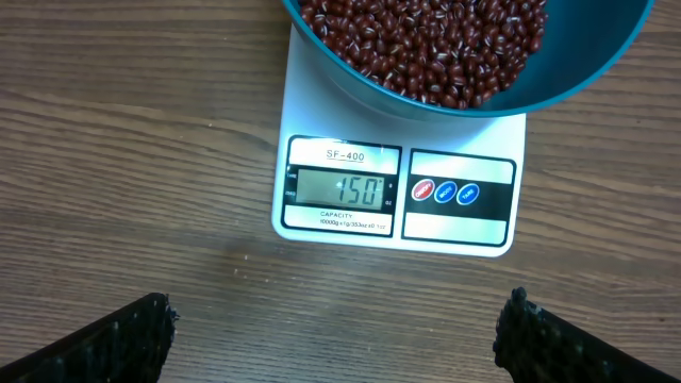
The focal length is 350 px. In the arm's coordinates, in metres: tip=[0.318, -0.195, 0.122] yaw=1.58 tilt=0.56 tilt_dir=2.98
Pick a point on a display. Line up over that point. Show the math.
Display: pixel (327, 187)
Spot straight below the gripper: (317, 264)
Offset right in the image ≈ 0.003 m
Offset up in the image ≈ 0.047 m
Image right, in the arm's axes = (cos(yaw), sin(yaw)) = (cos(1.58), sin(1.58)) = (-0.009, 1.000)
Image up, in the arm's axes = (-sin(yaw), cos(yaw)) = (-1.000, -0.009)
Move = offset right × image right + offset up × image up = 0.003 × (-0.009, 1.000) + 0.047 × (-1.000, -0.009) = (-0.047, 0.003) m
Goal = tip + move = (0.318, -0.195) + (-0.047, 0.003) = (0.271, -0.192) m
Length of the move = √((-0.047)² + 0.003²) = 0.047 m
Lined up before moving (within 0.02 m)? 0.047 ≥ 0.02, so no
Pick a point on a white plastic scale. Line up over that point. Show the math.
White plastic scale: pixel (391, 182)
Spot straight below the gripper: (317, 264)
Offset right in the image ≈ 0.041 m
Offset up in the image ≈ 0.052 m
Image right, in the arm's axes = (cos(yaw), sin(yaw)) = (cos(1.58), sin(1.58)) = (-0.009, 1.000)
Image up, in the arm's axes = (-sin(yaw), cos(yaw)) = (-1.000, -0.009)
Move = offset right × image right + offset up × image up = 0.041 × (-0.009, 1.000) + 0.052 × (-1.000, -0.009) = (-0.052, 0.041) m
Goal = tip + move = (0.318, -0.195) + (-0.052, 0.041) = (0.266, -0.154) m
Length of the move = √((-0.052)² + 0.041²) = 0.066 m
Lined up before moving (within 0.02 m)? 0.066 ≥ 0.02, so no
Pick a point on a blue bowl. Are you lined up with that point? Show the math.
Blue bowl: pixel (594, 27)
Spot straight below the gripper: (317, 264)
Offset right in the image ≈ 0.120 m
Offset up in the image ≈ 0.117 m
Image right, in the arm's axes = (cos(yaw), sin(yaw)) = (cos(1.58), sin(1.58)) = (-0.009, 1.000)
Image up, in the arm's axes = (-sin(yaw), cos(yaw)) = (-1.000, -0.009)
Move = offset right × image right + offset up × image up = 0.120 × (-0.009, 1.000) + 0.117 × (-1.000, -0.009) = (-0.118, 0.119) m
Goal = tip + move = (0.318, -0.195) + (-0.118, 0.119) = (0.200, -0.076) m
Length of the move = √((-0.118)² + 0.119²) = 0.168 m
Lined up (within 0.02 m)? 0.168 ≥ 0.02, so no
